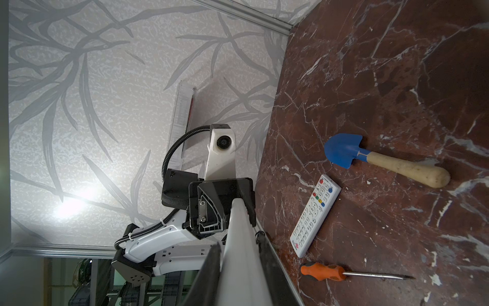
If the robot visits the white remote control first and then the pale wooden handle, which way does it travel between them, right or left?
right
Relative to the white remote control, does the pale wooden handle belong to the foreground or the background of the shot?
the foreground
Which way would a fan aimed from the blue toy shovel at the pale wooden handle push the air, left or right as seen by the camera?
right
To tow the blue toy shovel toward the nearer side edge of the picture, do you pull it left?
no
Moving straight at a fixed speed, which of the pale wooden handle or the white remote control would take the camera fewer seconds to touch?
the pale wooden handle
